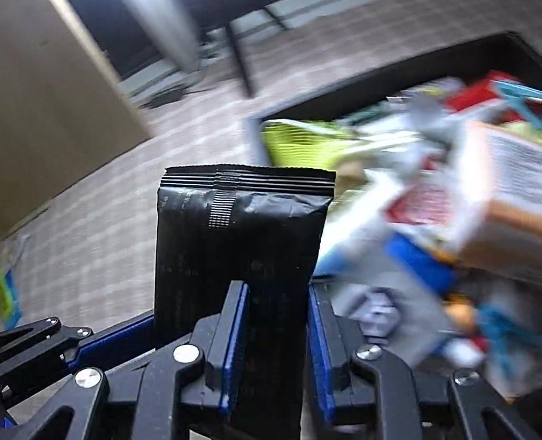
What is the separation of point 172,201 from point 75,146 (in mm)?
437

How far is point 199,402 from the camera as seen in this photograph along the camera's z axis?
6.6cm

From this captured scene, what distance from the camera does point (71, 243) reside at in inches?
16.59

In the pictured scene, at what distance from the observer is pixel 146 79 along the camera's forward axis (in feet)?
1.663

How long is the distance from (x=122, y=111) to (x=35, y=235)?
281 mm

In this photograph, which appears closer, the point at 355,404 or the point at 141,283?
the point at 355,404

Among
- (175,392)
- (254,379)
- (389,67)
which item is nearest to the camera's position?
(175,392)

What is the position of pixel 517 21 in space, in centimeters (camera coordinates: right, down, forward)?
(35.6, -28.4, 30.7)

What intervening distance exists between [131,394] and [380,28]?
1.588 ft

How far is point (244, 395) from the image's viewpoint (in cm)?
11.6

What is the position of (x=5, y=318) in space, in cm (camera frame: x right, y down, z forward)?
(-45.9, 17.6, 41.1)

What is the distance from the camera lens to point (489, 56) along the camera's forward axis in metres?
0.285

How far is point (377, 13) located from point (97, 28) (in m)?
0.450

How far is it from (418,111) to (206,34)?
0.415 meters

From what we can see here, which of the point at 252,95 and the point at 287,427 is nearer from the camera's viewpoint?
the point at 287,427

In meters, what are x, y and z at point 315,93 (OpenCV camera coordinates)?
(0.046, -0.130, 0.319)

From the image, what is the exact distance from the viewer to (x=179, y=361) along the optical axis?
0.075 meters

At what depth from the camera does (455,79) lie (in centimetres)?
29.6

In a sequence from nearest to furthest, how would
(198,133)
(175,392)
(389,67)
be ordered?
1. (175,392)
2. (389,67)
3. (198,133)

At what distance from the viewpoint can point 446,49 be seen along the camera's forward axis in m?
0.282

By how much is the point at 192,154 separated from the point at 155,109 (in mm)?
153

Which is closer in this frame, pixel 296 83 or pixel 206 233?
pixel 206 233

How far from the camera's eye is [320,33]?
421 millimetres
